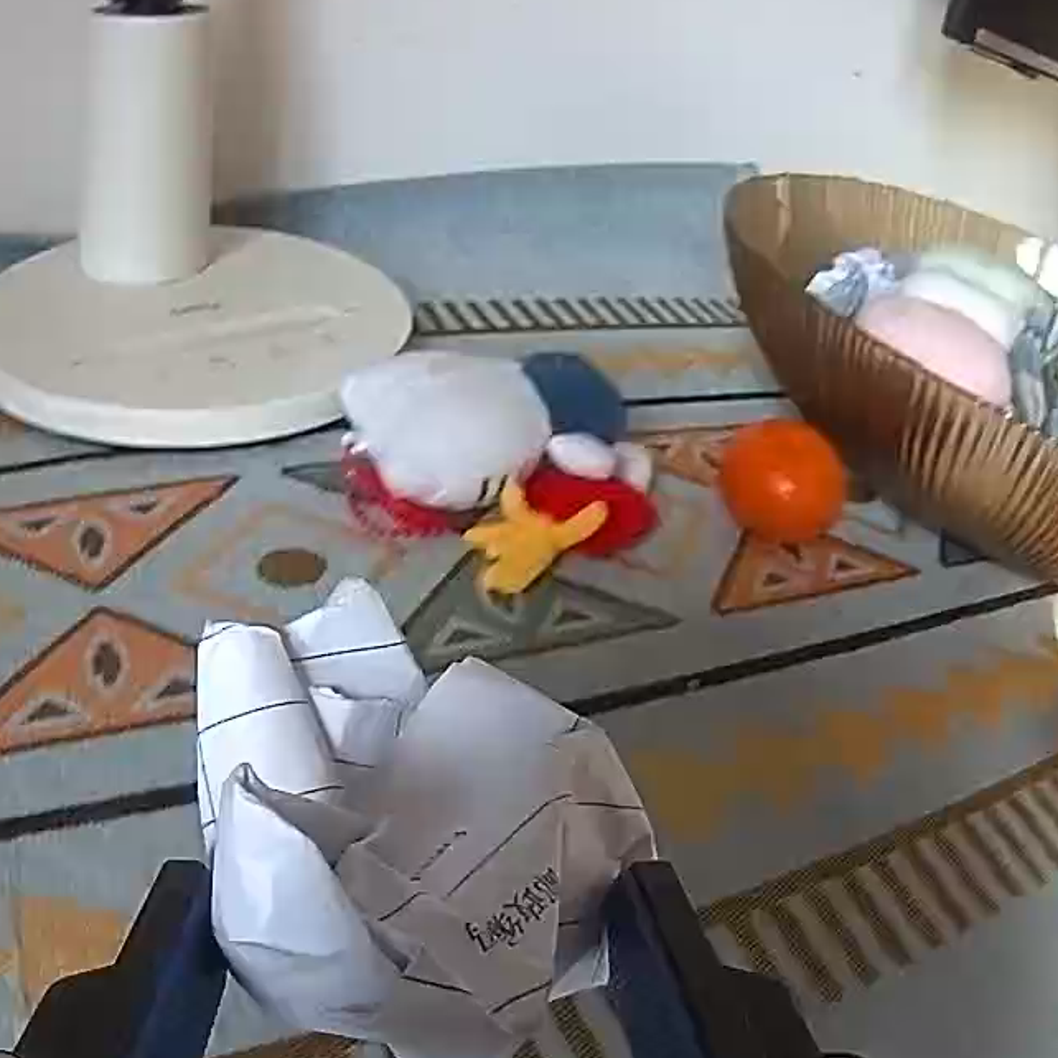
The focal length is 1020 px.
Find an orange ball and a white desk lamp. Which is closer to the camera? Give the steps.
Orange ball: pixel (783, 480), depth ≈ 28.0 cm
White desk lamp: pixel (182, 335), depth ≈ 31.6 cm
Compare the depths: 28.0 < 31.6
Closer to the camera: orange ball
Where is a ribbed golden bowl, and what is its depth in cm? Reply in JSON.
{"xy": [1001, 463], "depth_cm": 23.9}
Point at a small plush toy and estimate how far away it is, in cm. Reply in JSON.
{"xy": [498, 462], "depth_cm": 26.5}
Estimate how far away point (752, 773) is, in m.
0.223
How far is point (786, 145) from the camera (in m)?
0.494
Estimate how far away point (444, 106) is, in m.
0.422
